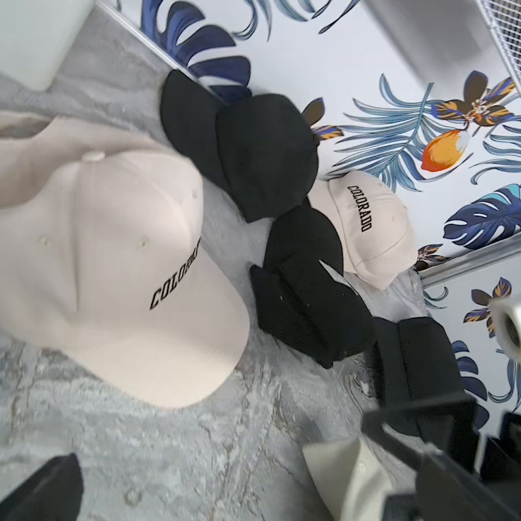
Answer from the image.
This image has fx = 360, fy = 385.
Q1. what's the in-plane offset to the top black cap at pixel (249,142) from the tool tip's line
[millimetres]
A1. left by 1 and up by 19

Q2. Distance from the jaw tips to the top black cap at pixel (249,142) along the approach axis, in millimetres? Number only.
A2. 410

